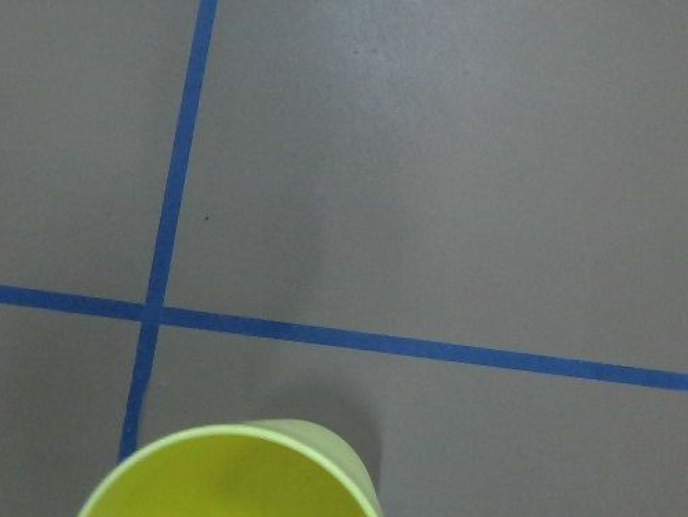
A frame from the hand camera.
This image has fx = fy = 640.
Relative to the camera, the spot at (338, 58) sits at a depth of 14.5 in.
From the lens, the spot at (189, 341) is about 14.0 in away.
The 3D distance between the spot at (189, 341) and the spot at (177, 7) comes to 7.6 in.
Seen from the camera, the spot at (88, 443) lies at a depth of 13.7 in.
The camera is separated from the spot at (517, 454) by 14.4 in.
